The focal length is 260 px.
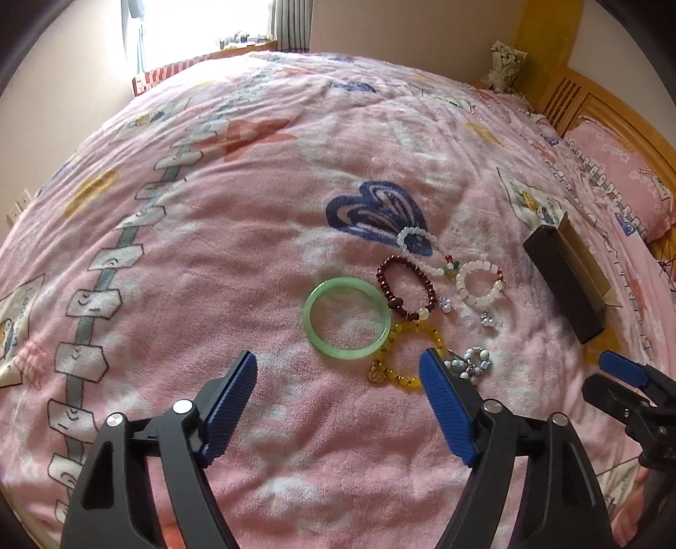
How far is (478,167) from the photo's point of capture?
1.281ft

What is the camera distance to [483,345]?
0.22m

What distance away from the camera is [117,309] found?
0.18 m

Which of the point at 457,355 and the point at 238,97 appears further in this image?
the point at 238,97

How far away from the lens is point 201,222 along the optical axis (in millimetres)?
249

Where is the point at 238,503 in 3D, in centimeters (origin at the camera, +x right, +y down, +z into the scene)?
(-6.9, 15.1, 12.9)

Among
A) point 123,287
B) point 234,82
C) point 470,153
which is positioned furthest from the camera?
point 234,82

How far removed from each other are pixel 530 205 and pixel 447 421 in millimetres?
471

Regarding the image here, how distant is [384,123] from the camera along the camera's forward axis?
1.419 feet

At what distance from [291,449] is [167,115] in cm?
67.8

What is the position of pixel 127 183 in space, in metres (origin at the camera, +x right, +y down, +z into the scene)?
(-0.316, -0.163, 0.273)

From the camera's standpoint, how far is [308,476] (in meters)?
0.15

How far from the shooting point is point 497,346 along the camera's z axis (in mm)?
221

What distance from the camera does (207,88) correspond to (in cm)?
50.2

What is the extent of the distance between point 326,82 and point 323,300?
0.69 meters

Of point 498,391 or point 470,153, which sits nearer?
point 498,391

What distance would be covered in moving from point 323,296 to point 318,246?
5.4cm

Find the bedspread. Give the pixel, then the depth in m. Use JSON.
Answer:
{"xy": [253, 236], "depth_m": 0.247}

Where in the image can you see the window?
[203, 30]
